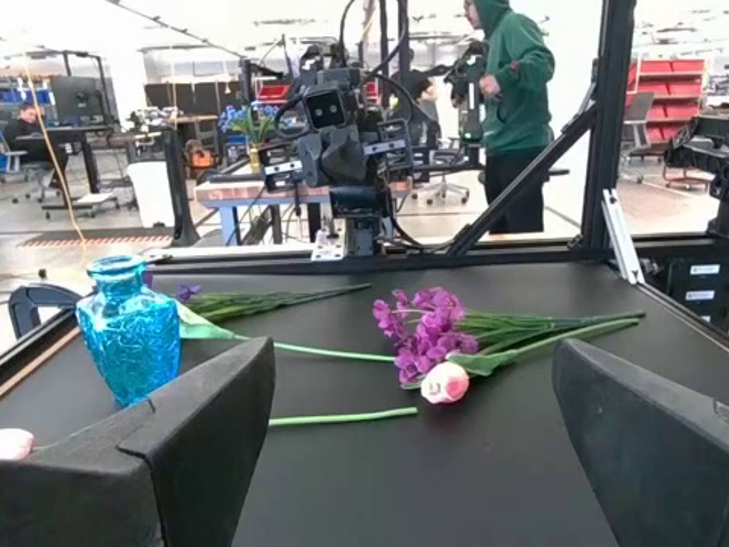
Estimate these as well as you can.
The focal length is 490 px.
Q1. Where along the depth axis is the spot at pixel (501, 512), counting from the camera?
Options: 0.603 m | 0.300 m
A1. 0.300 m

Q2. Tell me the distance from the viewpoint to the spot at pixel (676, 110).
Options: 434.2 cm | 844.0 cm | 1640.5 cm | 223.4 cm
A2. 434.2 cm

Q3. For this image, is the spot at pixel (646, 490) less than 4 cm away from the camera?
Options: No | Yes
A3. No

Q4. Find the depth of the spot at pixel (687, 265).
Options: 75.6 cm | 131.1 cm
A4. 75.6 cm

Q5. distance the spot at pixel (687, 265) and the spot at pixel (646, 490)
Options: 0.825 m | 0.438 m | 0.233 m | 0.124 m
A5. 0.825 m

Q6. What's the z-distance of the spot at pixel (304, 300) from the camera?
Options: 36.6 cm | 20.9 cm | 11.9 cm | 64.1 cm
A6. 64.1 cm

